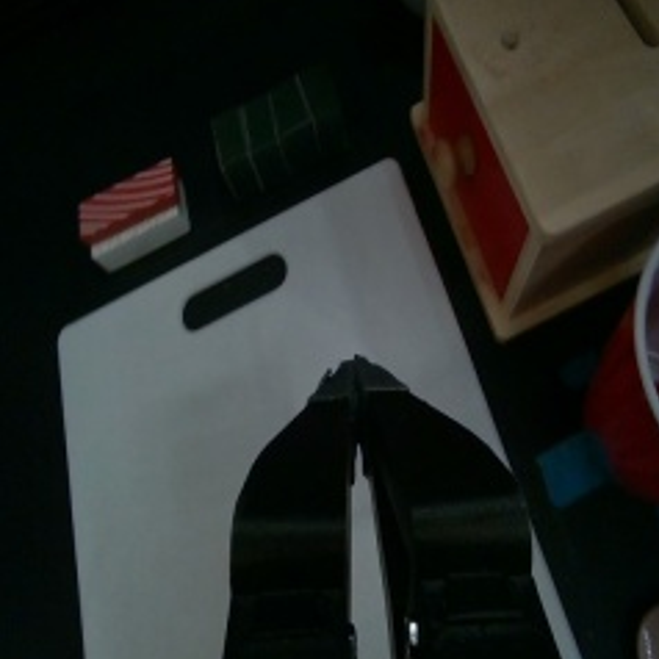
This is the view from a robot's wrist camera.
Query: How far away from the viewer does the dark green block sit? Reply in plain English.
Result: Approximately 29.7 cm.
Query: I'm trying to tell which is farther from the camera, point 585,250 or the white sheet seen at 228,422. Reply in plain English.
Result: The white sheet seen at 228,422.
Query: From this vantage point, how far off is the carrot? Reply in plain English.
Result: This photo doesn't show any carrot.
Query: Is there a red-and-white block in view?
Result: yes
